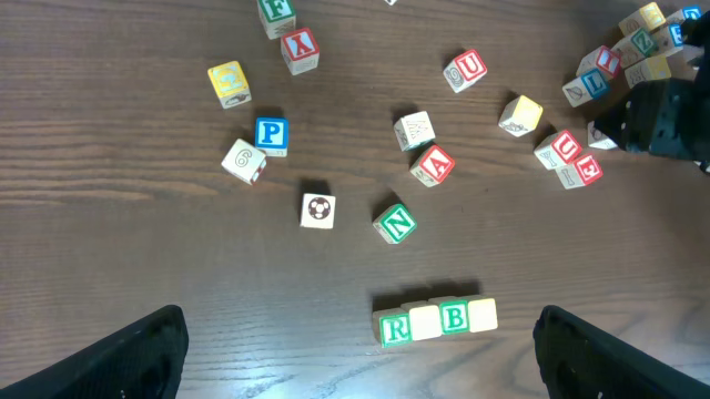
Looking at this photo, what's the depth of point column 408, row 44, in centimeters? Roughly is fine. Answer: 41 cm.
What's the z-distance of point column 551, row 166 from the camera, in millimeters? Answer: 419 mm.
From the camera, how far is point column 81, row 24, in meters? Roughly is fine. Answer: 0.35 m.
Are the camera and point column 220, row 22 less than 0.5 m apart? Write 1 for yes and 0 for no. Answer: 1
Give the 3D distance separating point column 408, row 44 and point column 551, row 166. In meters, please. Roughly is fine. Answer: 0.22 m.
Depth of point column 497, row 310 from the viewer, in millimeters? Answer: 394 mm.
